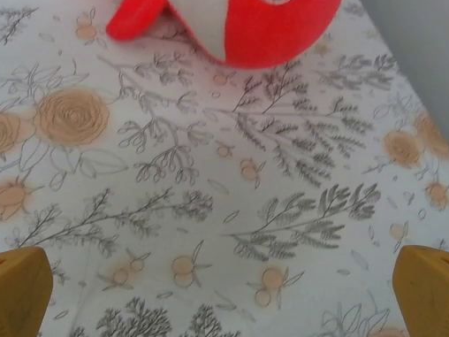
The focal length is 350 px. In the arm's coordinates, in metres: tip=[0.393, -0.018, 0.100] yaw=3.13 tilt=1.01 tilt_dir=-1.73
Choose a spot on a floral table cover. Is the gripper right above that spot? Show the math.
Floral table cover: at (212, 207)
Going straight down, the gripper lands at: (181, 299)
Offset right in the image ≈ 0.014 m
Offset up in the image ≈ 0.047 m
Image right, in the arm's axes = (cos(yaw), sin(yaw)) = (cos(3.13), sin(3.13)) = (-1.000, 0.012)
Image up, in the arm's axes = (-sin(yaw), cos(yaw)) = (-0.012, -1.000)
Move = offset right * image right + offset up * image up = 0.014 * (-1.000, 0.012) + 0.047 * (-0.012, -1.000) = (-0.015, -0.047) m
New position = tip + move = (0.393, -0.018) + (-0.015, -0.047) = (0.378, -0.065) m
Distance to move = sqrt((-0.015)^2 + (-0.047)^2) = 0.049 m
Lined up (within 0.02 m)? 0.049 >= 0.02, so no
